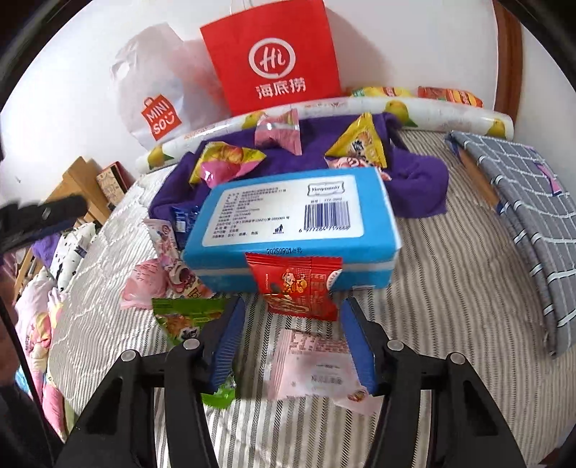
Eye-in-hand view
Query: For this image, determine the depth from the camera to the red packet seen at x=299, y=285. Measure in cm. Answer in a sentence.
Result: In this image, the depth of the red packet seen at x=299, y=285 is roughly 12.6 centimetres.
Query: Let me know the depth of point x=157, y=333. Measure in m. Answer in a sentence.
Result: The estimated depth of point x=157, y=333 from the camera is 0.176 metres.
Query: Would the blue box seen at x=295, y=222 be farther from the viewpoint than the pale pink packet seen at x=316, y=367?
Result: Yes.
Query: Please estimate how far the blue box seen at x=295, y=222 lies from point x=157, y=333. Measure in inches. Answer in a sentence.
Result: Measured point to point, the blue box seen at x=295, y=222 and point x=157, y=333 are 6.7 inches apart.
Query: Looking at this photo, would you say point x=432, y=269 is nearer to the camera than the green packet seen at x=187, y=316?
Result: No.
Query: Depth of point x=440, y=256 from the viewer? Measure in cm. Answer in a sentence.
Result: The camera sees point x=440, y=256 at a depth of 17.0 centimetres.
